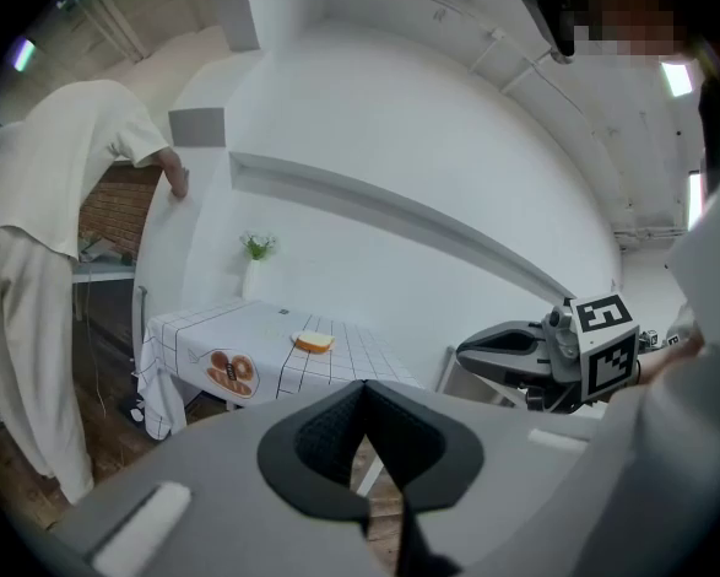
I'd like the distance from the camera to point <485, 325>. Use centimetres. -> About 116.0 centimetres.
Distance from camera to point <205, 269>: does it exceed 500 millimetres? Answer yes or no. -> Yes.
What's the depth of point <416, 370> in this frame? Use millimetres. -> About 1115 millimetres.
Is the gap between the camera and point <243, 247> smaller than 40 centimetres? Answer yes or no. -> No.
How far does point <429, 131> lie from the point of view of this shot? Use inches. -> About 33.4 inches.
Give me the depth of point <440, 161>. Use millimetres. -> About 868 millimetres.
